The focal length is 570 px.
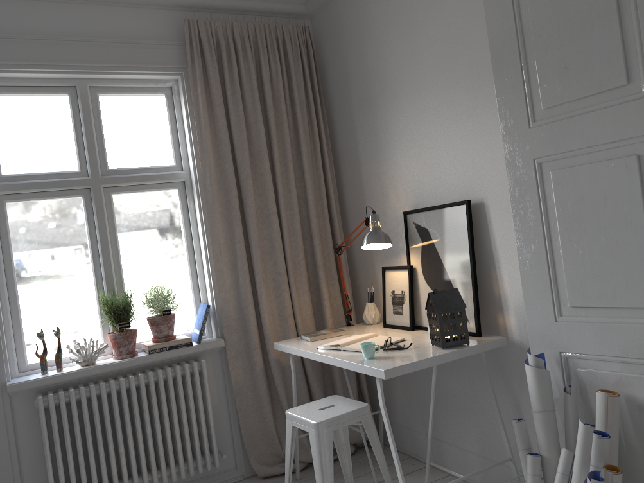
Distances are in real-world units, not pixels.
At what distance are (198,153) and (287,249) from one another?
0.76 meters

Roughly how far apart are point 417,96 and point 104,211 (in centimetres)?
177

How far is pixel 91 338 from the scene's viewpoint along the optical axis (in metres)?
2.97

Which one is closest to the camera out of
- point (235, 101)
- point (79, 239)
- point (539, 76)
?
point (539, 76)

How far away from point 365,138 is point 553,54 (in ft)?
4.71

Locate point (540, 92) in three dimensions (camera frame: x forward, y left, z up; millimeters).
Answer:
(2046, -785, 537)

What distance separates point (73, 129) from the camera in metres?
3.09

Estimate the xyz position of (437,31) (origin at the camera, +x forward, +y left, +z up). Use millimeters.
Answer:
(2667, -542, 982)

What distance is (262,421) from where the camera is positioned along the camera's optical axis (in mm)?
3263

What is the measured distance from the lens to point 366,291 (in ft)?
11.5

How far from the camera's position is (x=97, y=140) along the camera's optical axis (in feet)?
10.3

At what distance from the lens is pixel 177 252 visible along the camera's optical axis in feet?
10.9

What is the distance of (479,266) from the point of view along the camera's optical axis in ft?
8.57

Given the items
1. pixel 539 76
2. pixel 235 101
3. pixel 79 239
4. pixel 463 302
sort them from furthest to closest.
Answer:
1. pixel 235 101
2. pixel 79 239
3. pixel 463 302
4. pixel 539 76

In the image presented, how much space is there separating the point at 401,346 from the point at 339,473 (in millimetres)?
1075

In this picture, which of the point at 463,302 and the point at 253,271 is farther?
the point at 253,271

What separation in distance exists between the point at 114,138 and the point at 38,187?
49cm

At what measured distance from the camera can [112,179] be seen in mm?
3135

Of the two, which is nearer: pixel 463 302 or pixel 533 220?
pixel 533 220

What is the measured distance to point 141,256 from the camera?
323 centimetres

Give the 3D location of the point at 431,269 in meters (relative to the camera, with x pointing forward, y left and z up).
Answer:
(2.81, -0.54, -0.14)

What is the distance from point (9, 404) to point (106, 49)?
189 centimetres

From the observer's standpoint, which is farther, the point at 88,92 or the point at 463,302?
the point at 88,92
